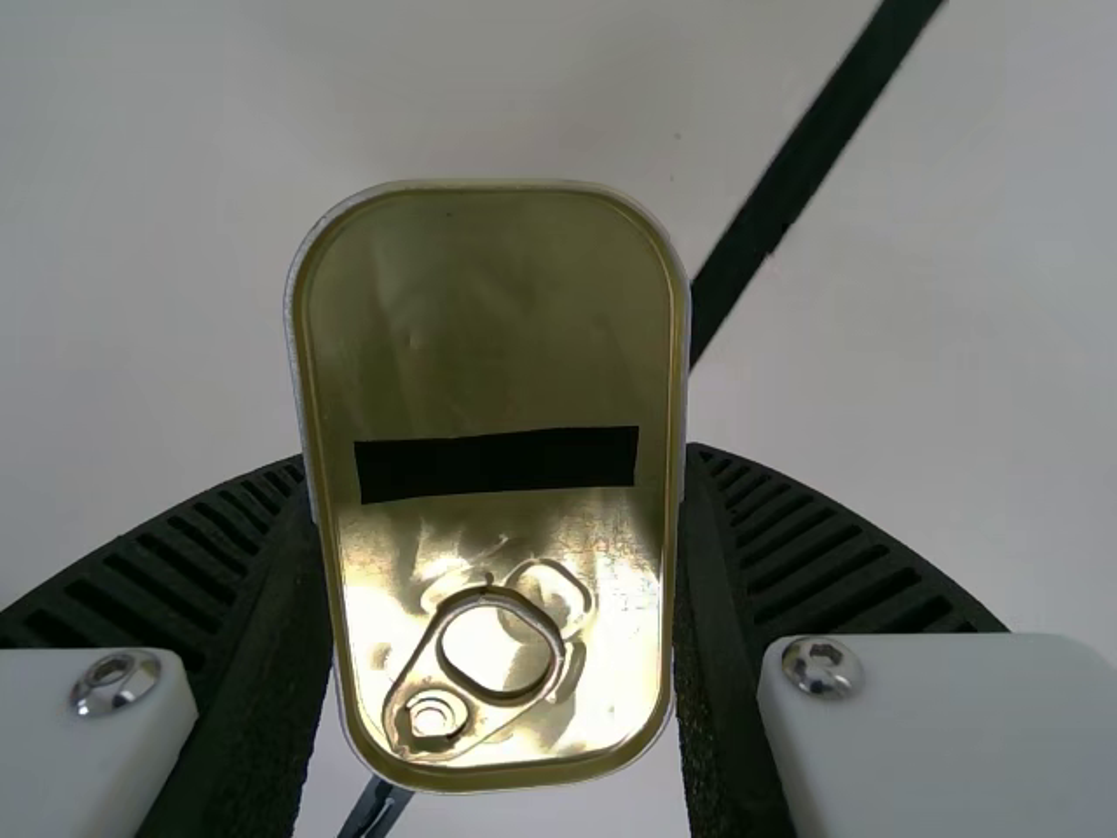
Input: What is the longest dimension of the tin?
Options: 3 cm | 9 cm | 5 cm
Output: 9 cm
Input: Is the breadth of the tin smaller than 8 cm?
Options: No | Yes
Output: Yes
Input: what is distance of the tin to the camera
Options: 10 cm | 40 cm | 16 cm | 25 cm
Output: 10 cm
